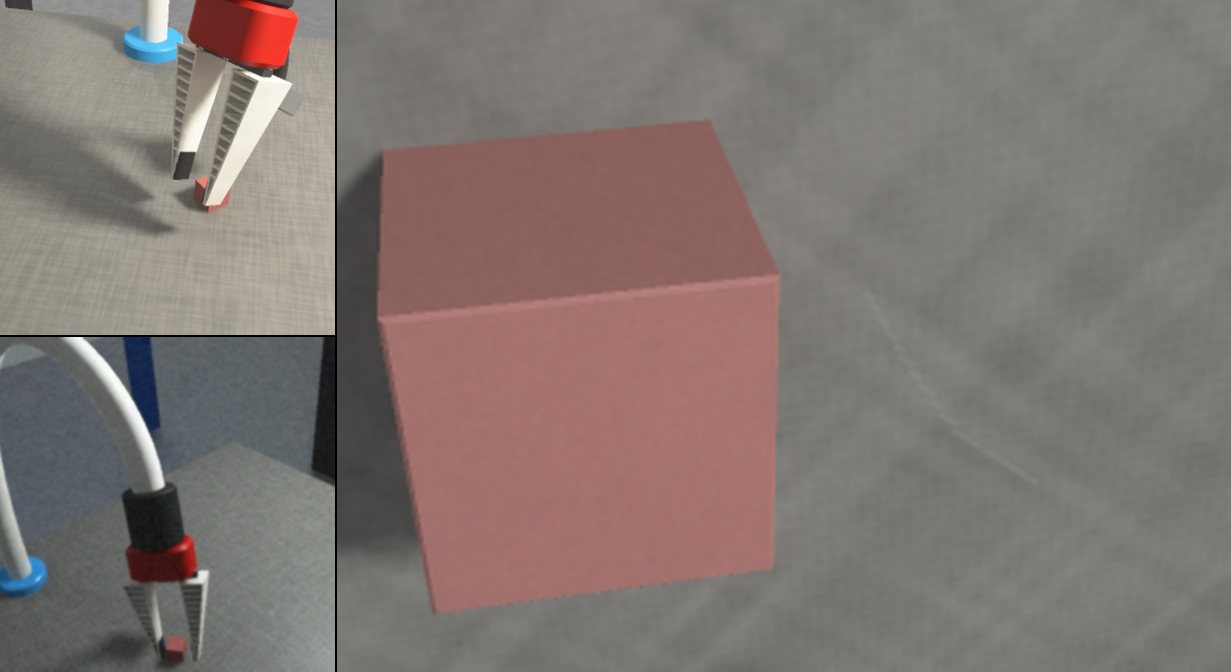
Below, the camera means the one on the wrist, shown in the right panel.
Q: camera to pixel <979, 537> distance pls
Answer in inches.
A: It's about 5.4 inches away.
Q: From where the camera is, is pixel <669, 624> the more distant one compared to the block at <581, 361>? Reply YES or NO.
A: YES
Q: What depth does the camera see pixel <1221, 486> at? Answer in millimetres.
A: Roughly 141 millimetres.
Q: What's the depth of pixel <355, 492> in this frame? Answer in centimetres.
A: Close to 11.7 centimetres.
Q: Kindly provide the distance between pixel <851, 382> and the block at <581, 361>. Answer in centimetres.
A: Close to 4.3 centimetres.
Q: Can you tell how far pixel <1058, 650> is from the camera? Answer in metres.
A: Looks like 0.149 metres.
